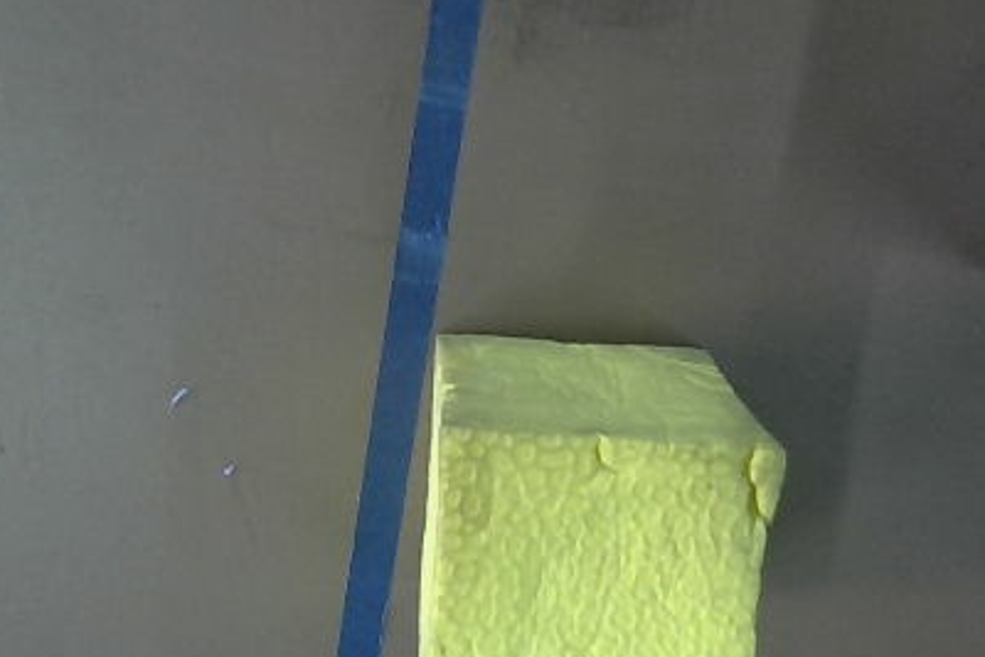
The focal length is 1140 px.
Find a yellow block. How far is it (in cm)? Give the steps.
Position in the image: (587, 562)
Edge pixels: (425, 543), (761, 565)
Size in the image = √((761 - 425)² + (565 - 543)²) = 337 px
Actual size ≈ 5.6 cm
Distance = focal length · actual size / size in the image = 1140 · 5.6 / 337 = 18.9 cm
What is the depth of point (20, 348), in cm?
24.6
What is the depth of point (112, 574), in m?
0.260
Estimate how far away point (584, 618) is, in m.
0.189
